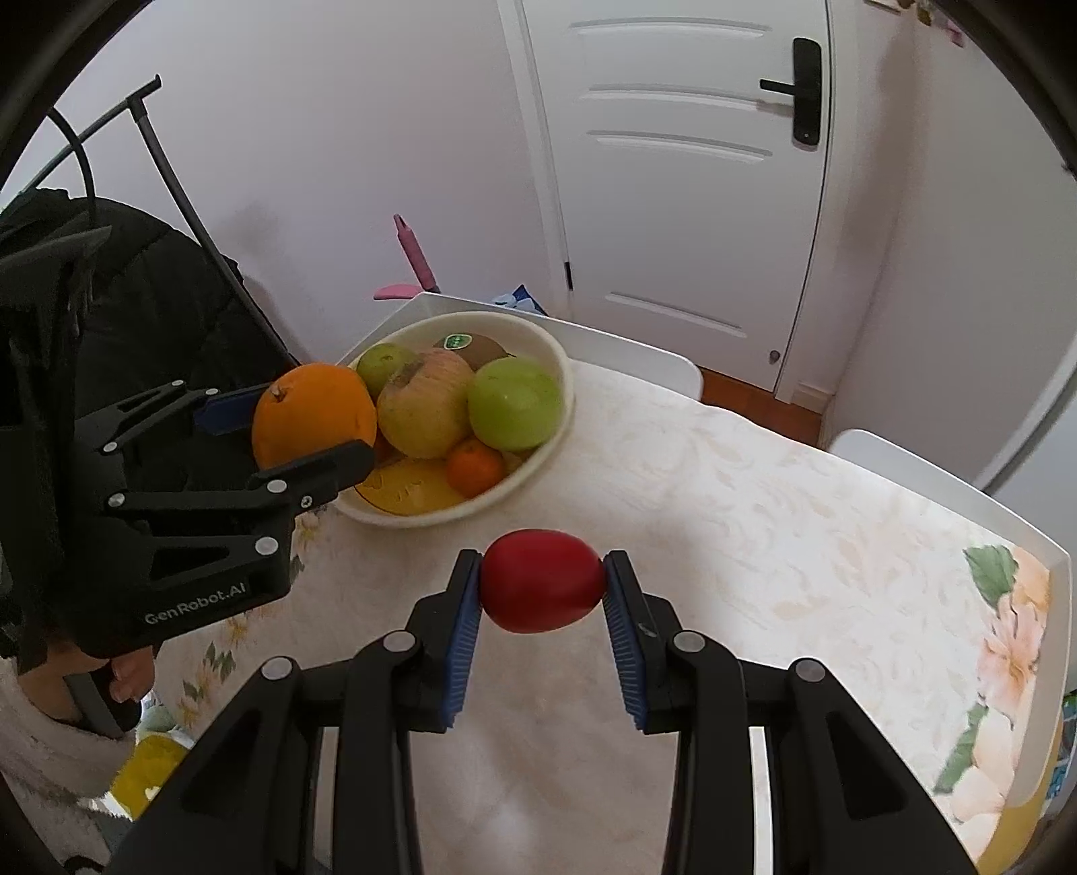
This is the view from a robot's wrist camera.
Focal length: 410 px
**Question:** Which one's further back, the small orange mandarin @ (475, 468) or the small smooth red fruit @ (542, 583)?
**Answer:** The small orange mandarin

**Question:** Identify whichever of the brown kiwi @ (475, 347) and the yellow-red streaked apple @ (425, 404) lies farther from the camera.
**Answer:** The brown kiwi

**Question:** I'd like to know the width of the bright green apple @ (515, 404).
**Answer:** 5 cm

**Question:** please estimate depth for the worktop @ (741, 485)
**Answer:** 24 cm

**Question:** Judging by the image, how wide do you think the yellow-red streaked apple @ (425, 404) is?
**Answer:** 7 cm

